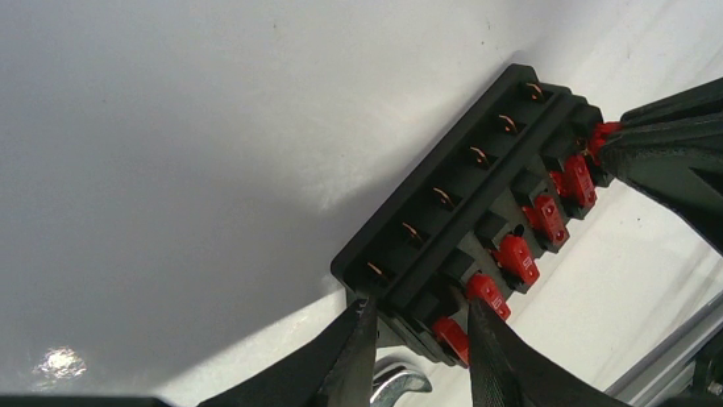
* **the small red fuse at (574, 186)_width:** 0.4in
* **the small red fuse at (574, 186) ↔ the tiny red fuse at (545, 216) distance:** 0.7in
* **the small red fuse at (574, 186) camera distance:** 6.3in
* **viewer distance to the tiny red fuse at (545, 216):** 5.9in
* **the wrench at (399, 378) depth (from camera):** 7.2in
